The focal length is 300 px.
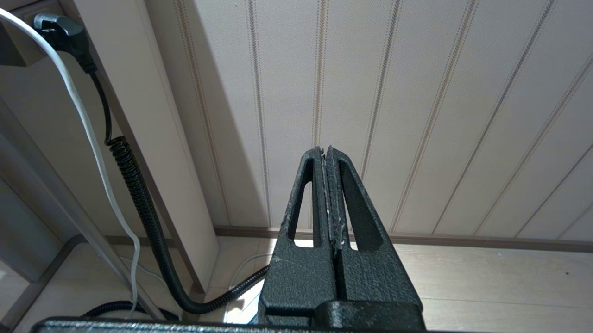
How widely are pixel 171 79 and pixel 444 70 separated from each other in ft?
1.449

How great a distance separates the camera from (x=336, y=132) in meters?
0.557

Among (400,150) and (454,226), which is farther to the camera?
(454,226)

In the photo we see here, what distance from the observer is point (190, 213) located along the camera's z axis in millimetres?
559

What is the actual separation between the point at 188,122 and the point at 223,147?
3.20 inches

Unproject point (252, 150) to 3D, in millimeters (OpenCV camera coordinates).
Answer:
(-90, -34, 593)

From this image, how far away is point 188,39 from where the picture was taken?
0.451 meters

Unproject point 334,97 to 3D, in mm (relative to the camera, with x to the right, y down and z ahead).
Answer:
(62, -120, 508)

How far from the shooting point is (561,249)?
2.445 feet

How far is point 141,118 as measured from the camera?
1.290ft

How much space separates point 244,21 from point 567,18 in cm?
45.3

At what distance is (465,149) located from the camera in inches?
22.52

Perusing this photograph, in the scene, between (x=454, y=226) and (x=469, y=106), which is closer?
(x=469, y=106)

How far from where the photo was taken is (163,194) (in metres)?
0.455

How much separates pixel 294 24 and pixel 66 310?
2.551ft

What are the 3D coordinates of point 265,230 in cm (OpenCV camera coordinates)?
(-8.3, 15.7, 75.4)

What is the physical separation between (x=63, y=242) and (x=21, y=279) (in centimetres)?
11.4

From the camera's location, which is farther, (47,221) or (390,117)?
(47,221)

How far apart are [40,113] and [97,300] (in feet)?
1.358

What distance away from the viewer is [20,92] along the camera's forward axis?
49.5cm

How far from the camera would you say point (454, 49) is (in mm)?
447
